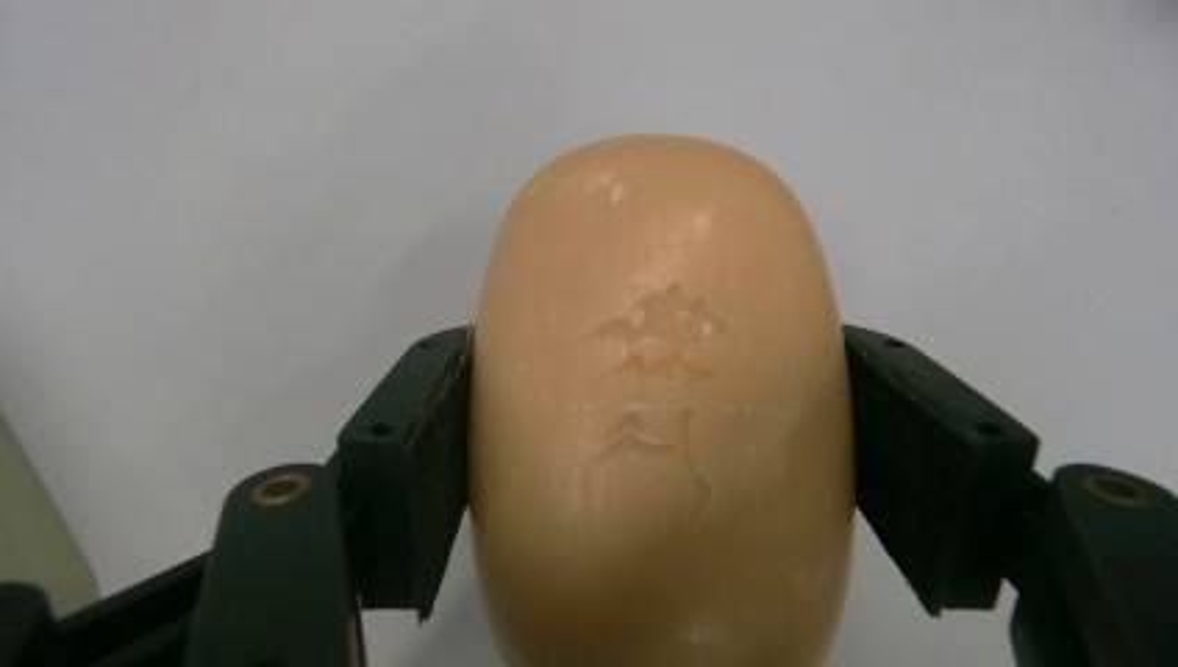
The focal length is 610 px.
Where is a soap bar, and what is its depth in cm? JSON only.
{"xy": [665, 465], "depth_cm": 7.1}
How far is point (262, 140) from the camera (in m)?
0.165
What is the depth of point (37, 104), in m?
0.167
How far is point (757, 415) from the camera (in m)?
0.074
